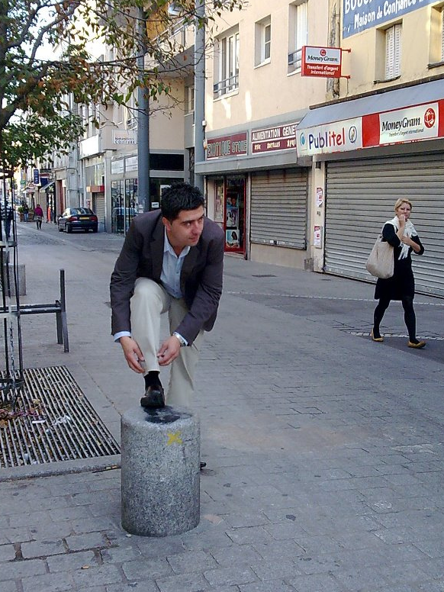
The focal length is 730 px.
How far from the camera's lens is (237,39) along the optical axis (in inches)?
899

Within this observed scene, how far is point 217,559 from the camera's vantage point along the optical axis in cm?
356

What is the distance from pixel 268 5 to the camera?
20157 millimetres

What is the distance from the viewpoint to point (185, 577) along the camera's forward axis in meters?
3.38

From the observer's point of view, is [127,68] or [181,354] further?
[127,68]

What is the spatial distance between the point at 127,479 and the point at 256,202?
60.6ft

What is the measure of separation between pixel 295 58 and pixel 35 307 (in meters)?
13.2

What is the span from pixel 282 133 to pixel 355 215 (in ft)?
13.5

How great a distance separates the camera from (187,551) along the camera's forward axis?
12.0ft

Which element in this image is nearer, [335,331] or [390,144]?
[335,331]

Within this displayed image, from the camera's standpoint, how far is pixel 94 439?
534 centimetres

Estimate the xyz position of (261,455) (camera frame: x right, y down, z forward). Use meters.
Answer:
(0.27, 1.11, 5.07)

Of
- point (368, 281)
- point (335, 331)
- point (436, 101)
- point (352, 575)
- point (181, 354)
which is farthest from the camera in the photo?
point (368, 281)

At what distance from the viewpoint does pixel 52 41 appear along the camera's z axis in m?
6.81

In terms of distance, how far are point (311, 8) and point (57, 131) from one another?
7952 millimetres

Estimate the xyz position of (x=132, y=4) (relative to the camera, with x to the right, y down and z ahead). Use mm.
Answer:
(-825, -2683, 6782)

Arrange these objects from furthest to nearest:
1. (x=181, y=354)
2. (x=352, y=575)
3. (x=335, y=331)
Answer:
(x=335, y=331)
(x=181, y=354)
(x=352, y=575)

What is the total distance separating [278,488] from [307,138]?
13.7m

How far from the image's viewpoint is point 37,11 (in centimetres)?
638

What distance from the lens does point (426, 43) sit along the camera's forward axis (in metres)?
13.4

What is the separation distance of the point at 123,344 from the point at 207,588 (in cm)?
130

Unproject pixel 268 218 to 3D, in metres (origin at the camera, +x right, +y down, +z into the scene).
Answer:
(1.33, -2.23, 21.05)

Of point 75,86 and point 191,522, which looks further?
point 75,86
